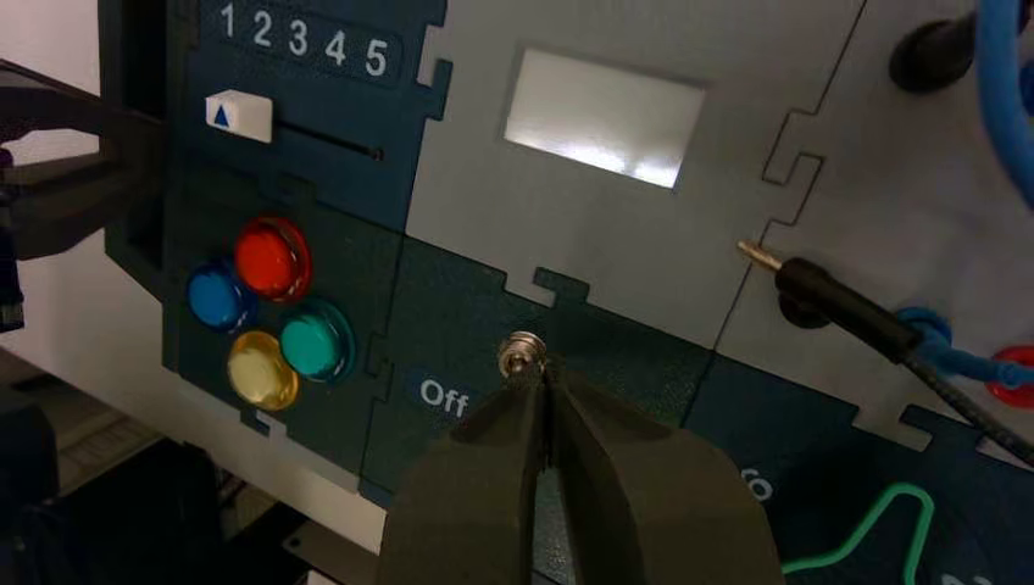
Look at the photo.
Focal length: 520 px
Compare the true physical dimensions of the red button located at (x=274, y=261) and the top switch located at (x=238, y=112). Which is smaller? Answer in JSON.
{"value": "top switch"}
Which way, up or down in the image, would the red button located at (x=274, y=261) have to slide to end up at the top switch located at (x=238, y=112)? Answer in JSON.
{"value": "up"}
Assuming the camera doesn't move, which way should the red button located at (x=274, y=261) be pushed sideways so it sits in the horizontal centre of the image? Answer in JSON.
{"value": "right"}
